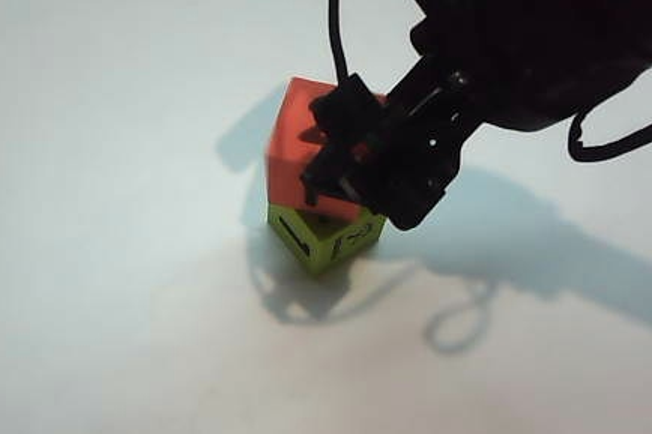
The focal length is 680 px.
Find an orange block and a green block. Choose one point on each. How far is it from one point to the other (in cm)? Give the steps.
Orange block: at (298, 141), depth ≈ 34.4 cm
Green block: at (320, 241), depth ≈ 37.5 cm
Difference across the image ≈ 5.3 cm
Depth difference = 37.5 - 34.4 = 3.1 cm
Straight-line distance = sqrt(difference across the image^2 + depth difference^2) = sqrt(5.3^2 + 3.1^2) = 6.1 cm
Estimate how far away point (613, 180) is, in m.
0.444
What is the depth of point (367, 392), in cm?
38.4
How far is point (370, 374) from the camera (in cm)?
38.8
